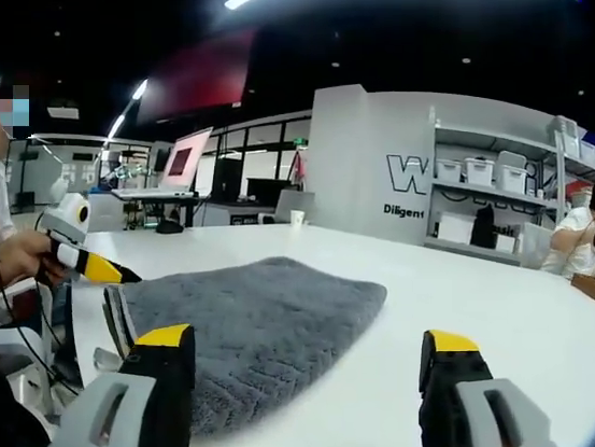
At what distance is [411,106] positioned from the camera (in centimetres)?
276.6

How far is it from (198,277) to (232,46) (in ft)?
2.621

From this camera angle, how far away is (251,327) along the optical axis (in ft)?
0.681

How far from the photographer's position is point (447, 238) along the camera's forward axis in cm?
212.8

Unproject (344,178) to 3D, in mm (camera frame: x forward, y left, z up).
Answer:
(3180, -683, 653)

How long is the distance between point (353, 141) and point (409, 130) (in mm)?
876

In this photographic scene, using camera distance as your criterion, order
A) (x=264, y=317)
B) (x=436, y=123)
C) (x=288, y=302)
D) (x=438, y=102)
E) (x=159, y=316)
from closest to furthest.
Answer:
(x=159, y=316), (x=264, y=317), (x=288, y=302), (x=436, y=123), (x=438, y=102)

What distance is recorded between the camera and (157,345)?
2.94 inches

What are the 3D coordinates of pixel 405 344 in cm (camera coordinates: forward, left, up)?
(21.8, -12.7, -14.2)

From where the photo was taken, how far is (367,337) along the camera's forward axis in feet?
0.777

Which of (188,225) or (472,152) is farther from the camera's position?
(472,152)

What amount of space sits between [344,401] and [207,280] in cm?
25.6

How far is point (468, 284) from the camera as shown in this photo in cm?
43.5

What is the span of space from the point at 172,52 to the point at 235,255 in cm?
100.1

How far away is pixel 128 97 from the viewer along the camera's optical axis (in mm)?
3217

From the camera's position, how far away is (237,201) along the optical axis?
2988 millimetres

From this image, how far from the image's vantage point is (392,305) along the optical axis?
0.328 meters

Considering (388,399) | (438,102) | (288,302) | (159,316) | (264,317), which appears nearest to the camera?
(388,399)

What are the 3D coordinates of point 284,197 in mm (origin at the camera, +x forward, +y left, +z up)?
(3091, 176, 354)

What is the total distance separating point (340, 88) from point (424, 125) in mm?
1463

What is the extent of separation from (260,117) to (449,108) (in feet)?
12.886

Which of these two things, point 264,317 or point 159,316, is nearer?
point 159,316

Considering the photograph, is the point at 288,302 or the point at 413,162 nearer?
the point at 288,302
